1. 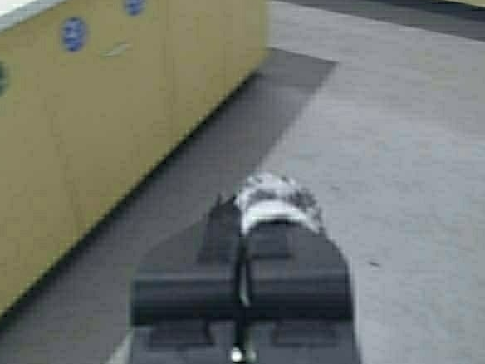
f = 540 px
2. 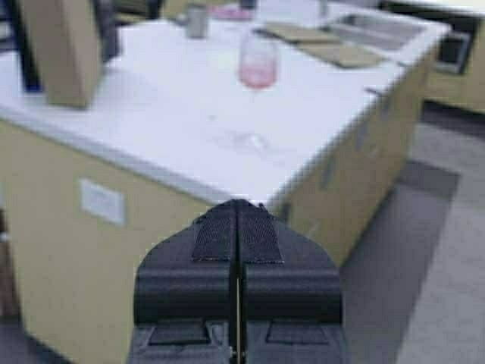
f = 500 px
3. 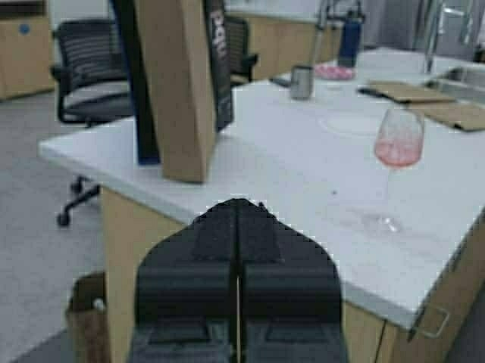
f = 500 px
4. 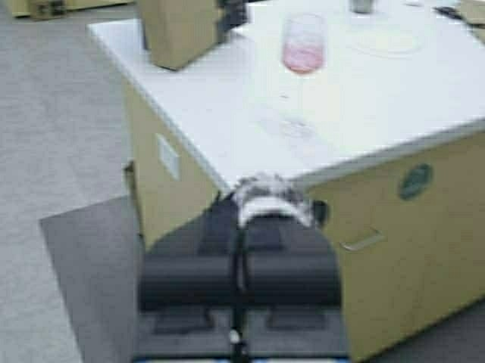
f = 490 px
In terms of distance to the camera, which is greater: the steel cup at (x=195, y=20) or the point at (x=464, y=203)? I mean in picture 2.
the point at (x=464, y=203)

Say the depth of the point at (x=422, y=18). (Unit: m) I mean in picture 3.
3.66 meters

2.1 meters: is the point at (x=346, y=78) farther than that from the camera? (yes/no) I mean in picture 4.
no

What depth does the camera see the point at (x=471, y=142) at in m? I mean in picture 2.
3.52 meters

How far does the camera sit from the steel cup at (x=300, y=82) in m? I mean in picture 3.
1.64 meters

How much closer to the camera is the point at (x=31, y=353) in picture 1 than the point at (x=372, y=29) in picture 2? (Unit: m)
1.03 meters

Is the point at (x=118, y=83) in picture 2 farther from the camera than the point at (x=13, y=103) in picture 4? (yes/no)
no

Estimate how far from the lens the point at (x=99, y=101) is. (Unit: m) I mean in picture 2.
1.17 meters

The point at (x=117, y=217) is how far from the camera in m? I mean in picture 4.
2.02 meters

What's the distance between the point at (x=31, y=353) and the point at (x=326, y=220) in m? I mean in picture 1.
1.03 meters

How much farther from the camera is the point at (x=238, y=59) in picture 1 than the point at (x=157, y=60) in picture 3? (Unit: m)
1.46 meters

